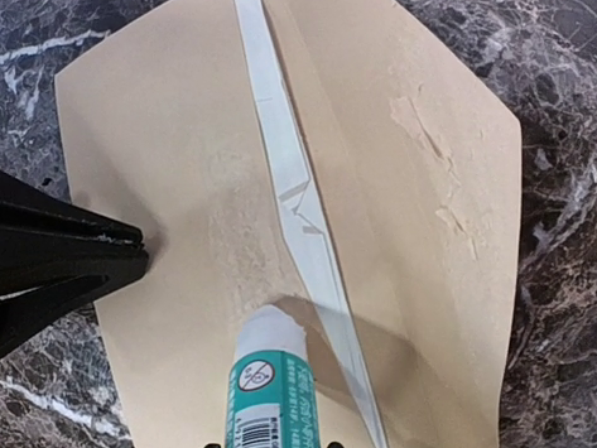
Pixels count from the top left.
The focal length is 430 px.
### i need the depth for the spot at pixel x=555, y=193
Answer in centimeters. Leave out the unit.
11.9

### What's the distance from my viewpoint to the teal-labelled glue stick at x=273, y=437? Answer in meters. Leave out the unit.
0.083

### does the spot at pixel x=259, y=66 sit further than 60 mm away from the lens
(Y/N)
Y

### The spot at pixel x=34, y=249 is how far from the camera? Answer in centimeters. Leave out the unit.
10.4

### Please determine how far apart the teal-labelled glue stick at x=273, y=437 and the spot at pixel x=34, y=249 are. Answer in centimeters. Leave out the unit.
8.1

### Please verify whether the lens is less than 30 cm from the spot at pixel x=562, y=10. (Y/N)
Y

